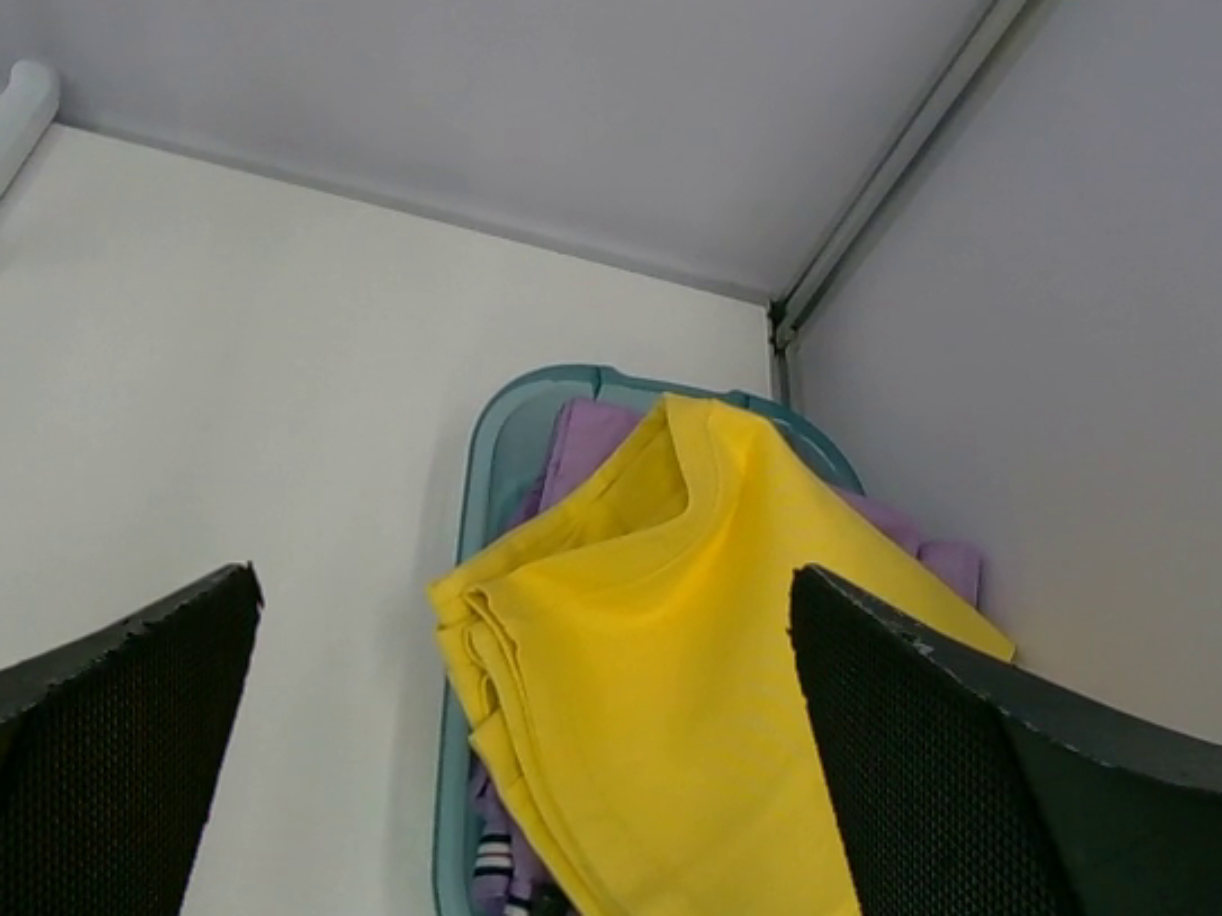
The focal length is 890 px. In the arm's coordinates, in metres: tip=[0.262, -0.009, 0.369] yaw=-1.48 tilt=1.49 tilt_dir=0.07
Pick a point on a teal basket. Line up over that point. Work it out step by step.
Teal basket: pixel (507, 442)
Going straight down, the gripper lands at: (353, 903)
Offset right in the image ≈ 0.057 m
Offset up in the image ≈ 0.237 m
Image right, in the arm's axes = (cos(yaw), sin(yaw)) = (cos(-1.48), sin(-1.48)) = (0.091, -0.996)
Image up, in the arm's axes = (-sin(yaw), cos(yaw)) = (0.996, 0.091)
Move = offset right × image right + offset up × image up = 0.057 × (0.091, -0.996) + 0.237 × (0.996, 0.091) = (0.241, -0.035) m
New position = tip + move = (0.262, -0.009) + (0.241, -0.035) = (0.503, -0.044) m
Length of the move = √(0.241² + (-0.035)²) = 0.244 m
Lined up already (within 0.02 m)? 0.244 ≥ 0.02, so no
